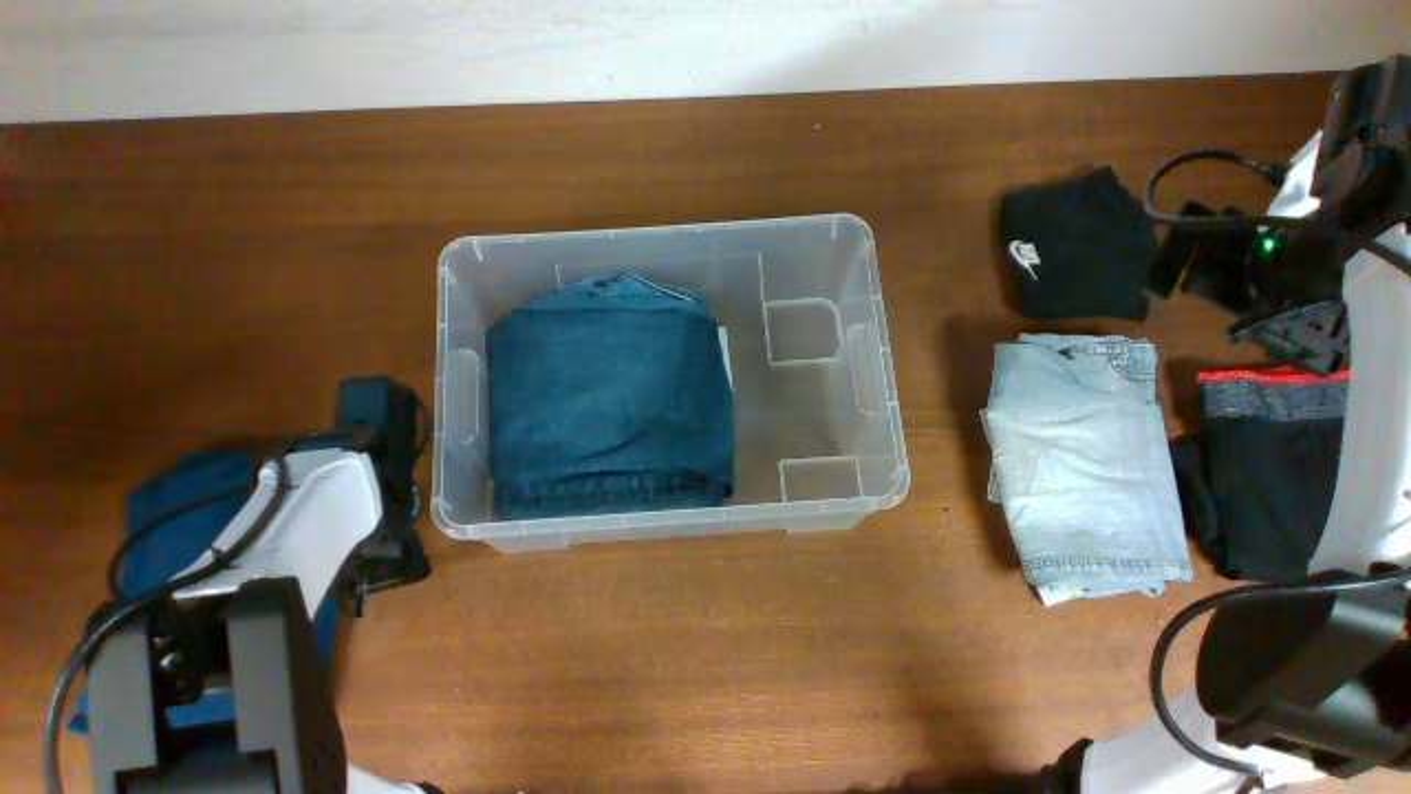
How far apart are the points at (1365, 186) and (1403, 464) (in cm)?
14.9
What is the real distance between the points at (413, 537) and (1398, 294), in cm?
71.8
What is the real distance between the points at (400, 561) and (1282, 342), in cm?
67.5
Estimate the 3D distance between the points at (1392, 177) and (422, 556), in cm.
72.8
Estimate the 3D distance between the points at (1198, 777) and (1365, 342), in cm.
25.5
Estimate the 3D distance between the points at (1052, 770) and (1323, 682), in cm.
29.9
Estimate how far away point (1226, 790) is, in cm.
56.4
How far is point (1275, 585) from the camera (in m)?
0.47
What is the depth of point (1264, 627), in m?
0.47
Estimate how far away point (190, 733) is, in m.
0.47
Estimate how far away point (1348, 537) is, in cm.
45.2
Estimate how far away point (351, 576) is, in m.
0.78
